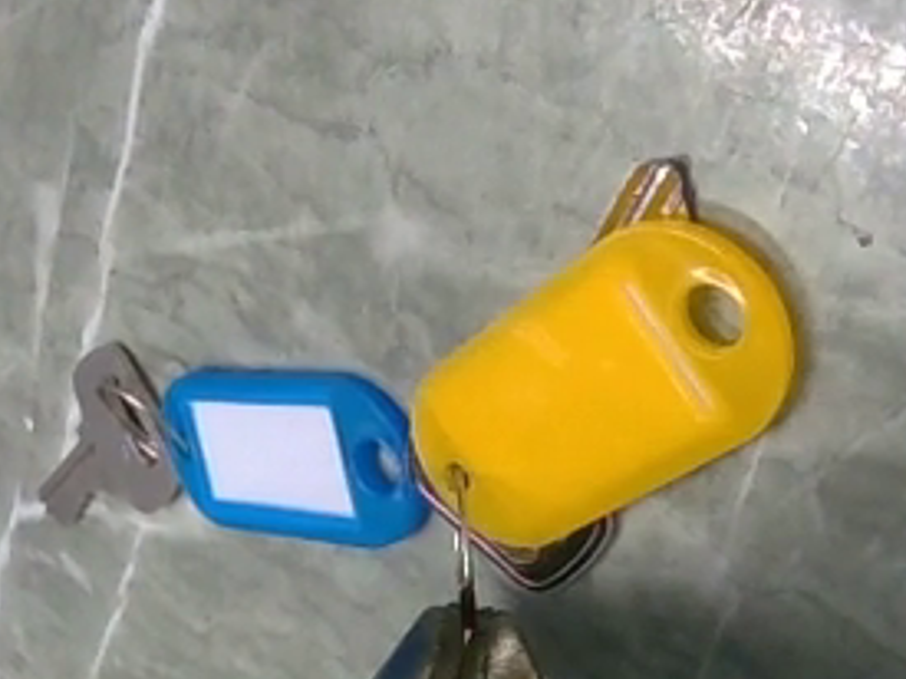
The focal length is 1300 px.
Question: Is the silver key at x=116, y=459 more or less of a hazard to an arm working on the right side of the view than to one on the left? Answer in JSON.
Answer: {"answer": "less"}

Question: Would a stick that only spans the distance from the camera to the silver key at x=116, y=459 be long enough to touch the yellow tag at x=644, y=360 from the camera? Answer in JSON.
Answer: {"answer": "yes"}

Question: Which is horizontally closer to the image's left edge, the blue-tagged key at x=294, y=453 or the yellow tag at x=644, y=360? Answer in JSON.
Answer: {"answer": "the blue-tagged key"}

Question: If a spotlight sweeping sideways lit the silver key at x=116, y=459 first and then the yellow tag at x=644, y=360, which way was it moving, left or right? Answer in JSON.
Answer: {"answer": "right"}

Question: Which side should I shove the blue-tagged key at x=294, y=453 from, left or right, so it slides out of the frame across the more distant side edge? Answer in JSON.
Answer: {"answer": "left"}

